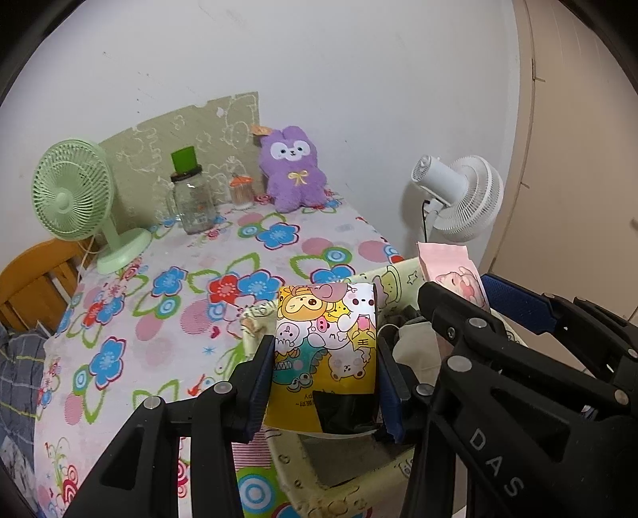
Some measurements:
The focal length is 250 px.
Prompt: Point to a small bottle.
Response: column 241, row 191

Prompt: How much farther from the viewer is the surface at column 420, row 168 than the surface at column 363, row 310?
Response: Approx. 49.0 cm.

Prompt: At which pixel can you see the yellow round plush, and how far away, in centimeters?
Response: Not in view.

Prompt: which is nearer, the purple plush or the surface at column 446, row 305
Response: The surface at column 446, row 305.

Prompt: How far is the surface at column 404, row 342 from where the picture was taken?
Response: Approx. 18.1 cm.

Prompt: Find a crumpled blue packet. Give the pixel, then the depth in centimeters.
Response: Crumpled blue packet not found.

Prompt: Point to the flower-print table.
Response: column 180, row 299

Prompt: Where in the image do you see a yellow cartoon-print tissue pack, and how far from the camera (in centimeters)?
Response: column 325, row 350, 10.2 cm

